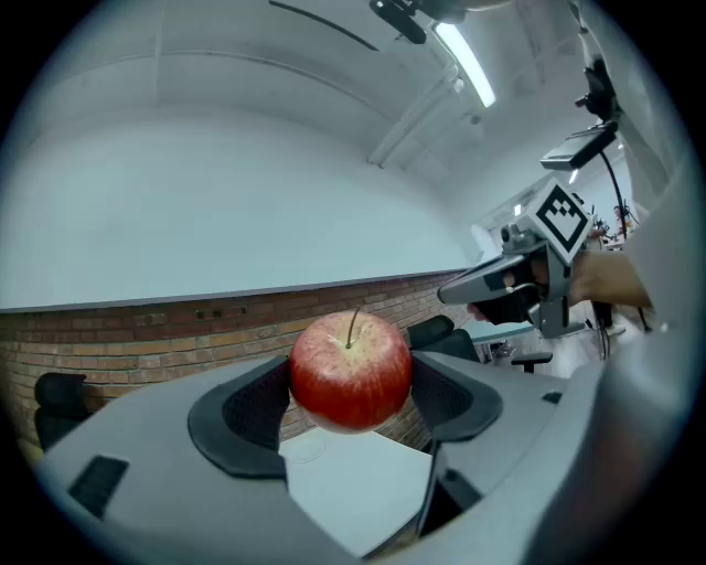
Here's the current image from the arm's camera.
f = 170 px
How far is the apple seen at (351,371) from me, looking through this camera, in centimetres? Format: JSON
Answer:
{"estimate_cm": 6.7}
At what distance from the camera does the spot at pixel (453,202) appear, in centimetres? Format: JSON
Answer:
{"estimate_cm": 262.9}
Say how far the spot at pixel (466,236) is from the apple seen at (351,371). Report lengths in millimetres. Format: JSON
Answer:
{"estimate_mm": 3165}
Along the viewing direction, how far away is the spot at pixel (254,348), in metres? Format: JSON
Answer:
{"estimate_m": 0.629}
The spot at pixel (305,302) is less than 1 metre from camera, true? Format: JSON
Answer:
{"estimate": true}
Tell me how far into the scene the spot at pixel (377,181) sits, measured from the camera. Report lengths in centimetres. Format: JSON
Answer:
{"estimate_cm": 146.0}
